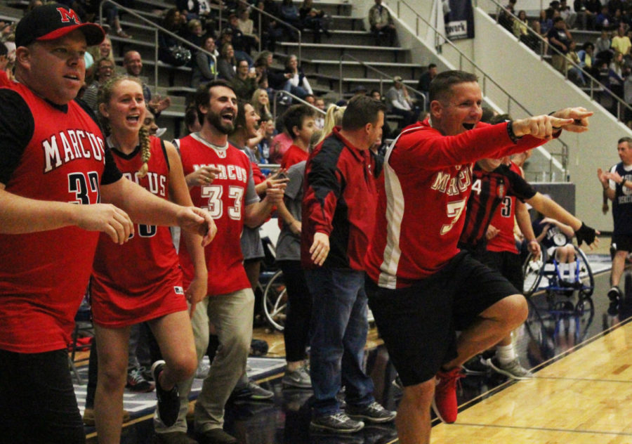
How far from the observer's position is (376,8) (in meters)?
22.7

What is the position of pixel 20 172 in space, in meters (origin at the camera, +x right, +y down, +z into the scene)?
(-0.99, -0.17, 2.98)

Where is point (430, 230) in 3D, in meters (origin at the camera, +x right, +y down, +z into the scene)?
(0.53, 0.04, 4.18)

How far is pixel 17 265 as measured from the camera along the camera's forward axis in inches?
119

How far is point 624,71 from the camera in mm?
22953

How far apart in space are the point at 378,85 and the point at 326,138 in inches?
632

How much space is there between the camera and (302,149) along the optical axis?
23.0 feet

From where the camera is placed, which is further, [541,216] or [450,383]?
[541,216]

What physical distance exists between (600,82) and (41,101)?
21.4 metres

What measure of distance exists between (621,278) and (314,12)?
11084mm

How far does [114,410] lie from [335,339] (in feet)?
5.16

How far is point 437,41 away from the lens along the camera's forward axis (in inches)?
892

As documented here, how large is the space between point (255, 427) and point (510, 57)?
738 inches

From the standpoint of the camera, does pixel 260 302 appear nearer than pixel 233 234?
No

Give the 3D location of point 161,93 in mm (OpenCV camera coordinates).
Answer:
(-2377, -1968, 13703)

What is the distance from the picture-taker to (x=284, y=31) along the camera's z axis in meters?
20.1

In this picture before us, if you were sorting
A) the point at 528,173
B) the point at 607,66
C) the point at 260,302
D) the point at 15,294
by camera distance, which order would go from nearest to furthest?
the point at 15,294 < the point at 260,302 < the point at 528,173 < the point at 607,66

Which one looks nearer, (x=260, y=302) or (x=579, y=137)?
(x=260, y=302)

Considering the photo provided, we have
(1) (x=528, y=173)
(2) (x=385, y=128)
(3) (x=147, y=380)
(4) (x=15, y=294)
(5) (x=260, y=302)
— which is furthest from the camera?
(1) (x=528, y=173)

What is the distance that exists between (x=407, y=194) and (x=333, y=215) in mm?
1092

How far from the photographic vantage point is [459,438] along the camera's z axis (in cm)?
506

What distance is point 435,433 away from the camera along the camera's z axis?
5199 mm

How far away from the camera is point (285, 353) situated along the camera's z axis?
719 cm
